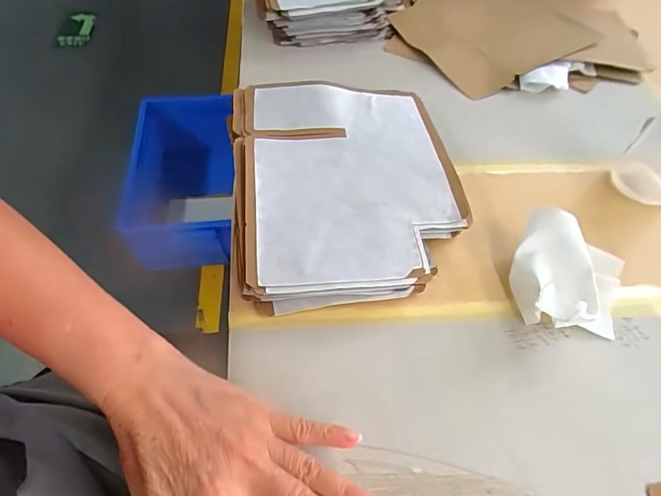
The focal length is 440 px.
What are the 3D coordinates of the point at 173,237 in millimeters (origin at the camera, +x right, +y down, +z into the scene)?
(-398, -26, 1121)

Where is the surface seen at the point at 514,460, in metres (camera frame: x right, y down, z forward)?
(0.127, 0.146, 0.312)

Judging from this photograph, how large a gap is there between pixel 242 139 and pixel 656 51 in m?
0.61

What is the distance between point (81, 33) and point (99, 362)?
1.93m

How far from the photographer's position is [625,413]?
338 millimetres

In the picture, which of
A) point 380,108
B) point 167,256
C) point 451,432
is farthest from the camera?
point 167,256

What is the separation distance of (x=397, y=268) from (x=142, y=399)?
205 mm

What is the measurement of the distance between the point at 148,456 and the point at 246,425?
5.7 centimetres

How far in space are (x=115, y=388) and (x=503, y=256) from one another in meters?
0.34

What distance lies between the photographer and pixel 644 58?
613 mm

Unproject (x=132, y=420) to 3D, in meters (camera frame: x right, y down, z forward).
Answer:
(-0.117, 0.101, 0.262)

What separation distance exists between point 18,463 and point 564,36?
0.75m

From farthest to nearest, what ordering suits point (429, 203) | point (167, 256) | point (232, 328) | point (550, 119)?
point (167, 256), point (550, 119), point (429, 203), point (232, 328)

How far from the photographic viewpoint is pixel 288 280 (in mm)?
346

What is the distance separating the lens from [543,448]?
318 mm

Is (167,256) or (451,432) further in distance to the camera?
(167,256)

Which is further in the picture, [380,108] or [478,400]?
[380,108]

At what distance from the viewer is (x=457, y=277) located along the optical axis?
397mm

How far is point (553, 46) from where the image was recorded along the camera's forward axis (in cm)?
59.5

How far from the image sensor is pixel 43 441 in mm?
305

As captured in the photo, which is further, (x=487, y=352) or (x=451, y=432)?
(x=487, y=352)

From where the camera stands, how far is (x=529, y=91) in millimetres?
558

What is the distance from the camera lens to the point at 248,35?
0.58m
